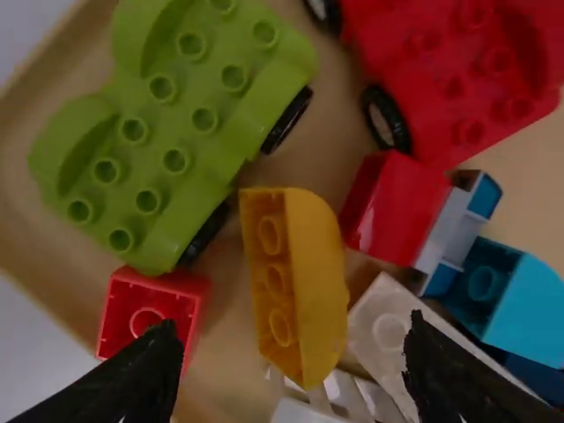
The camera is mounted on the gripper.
Q1. Need depth of the small red block near (150, 314) from the camera.
A. 4 cm B. 12 cm C. 8 cm D. 6 cm
A1. B

Q2. Before I pick it up, is the yellow curved block near (304, 282) wider than 2 cm?
A. Yes B. No
A2. A

Q3. wondering how long the yellow curved block near (304, 282) is
A. 6 cm B. 3 cm C. 12 cm D. 2 cm
A3. A

